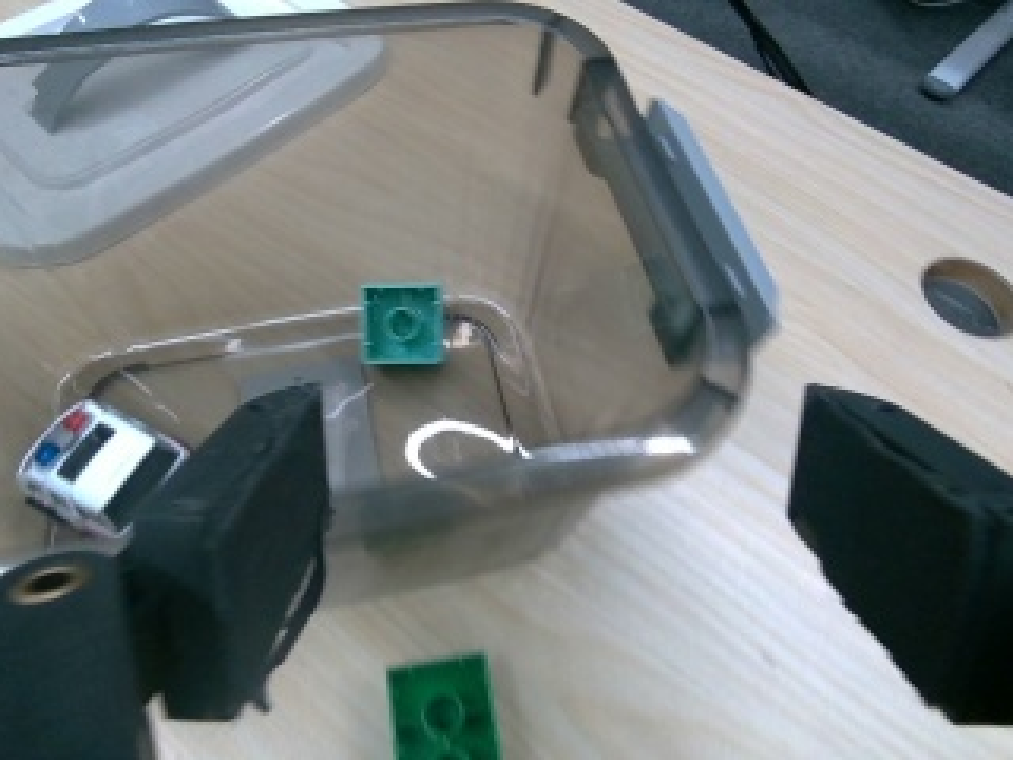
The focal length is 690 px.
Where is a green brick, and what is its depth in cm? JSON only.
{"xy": [403, 327], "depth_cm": 27.9}
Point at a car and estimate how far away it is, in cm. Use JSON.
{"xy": [96, 457], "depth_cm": 22.3}
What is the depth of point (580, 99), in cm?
21.1
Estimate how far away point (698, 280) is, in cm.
16.6
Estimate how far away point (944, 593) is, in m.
0.07
